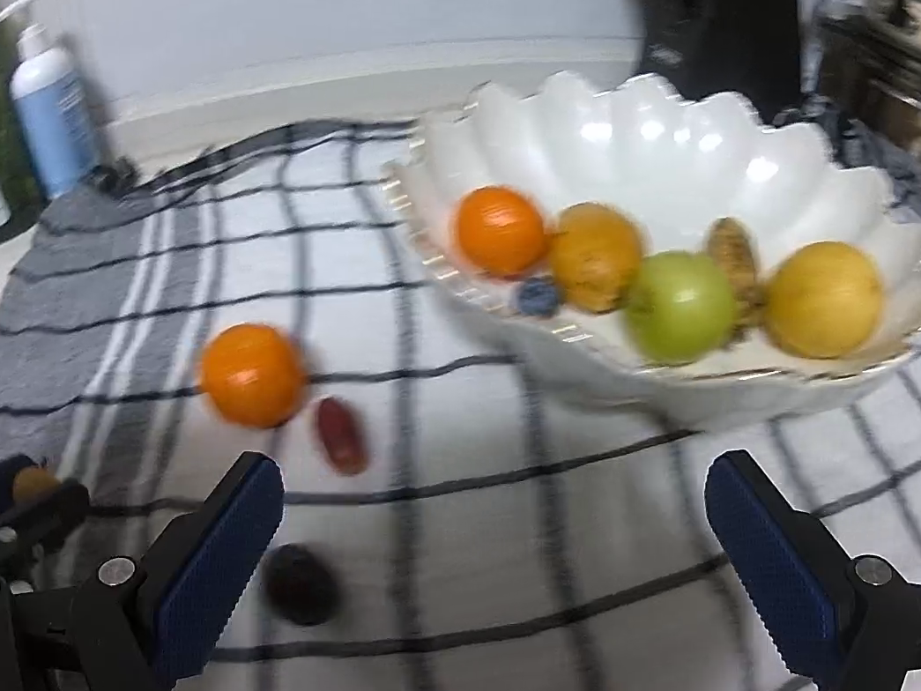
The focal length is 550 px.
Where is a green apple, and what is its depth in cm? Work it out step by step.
Position in the image: (679, 312)
Endpoints: (658, 253), (697, 358)
Size in pixels = √((697 - 658)² + (358 - 253)²) = 112 px
True size ≈ 4.7 cm
Depth = focal length × true size / size in pixels = 550 × 4.7 / 112 = 23.1 cm
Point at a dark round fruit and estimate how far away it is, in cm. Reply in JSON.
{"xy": [301, 587], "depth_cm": 14.5}
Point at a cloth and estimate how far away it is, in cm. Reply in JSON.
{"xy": [546, 650], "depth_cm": 14.8}
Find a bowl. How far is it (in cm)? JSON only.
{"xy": [679, 165], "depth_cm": 34.9}
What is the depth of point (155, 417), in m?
0.212
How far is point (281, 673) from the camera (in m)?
0.136
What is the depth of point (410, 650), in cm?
14.7
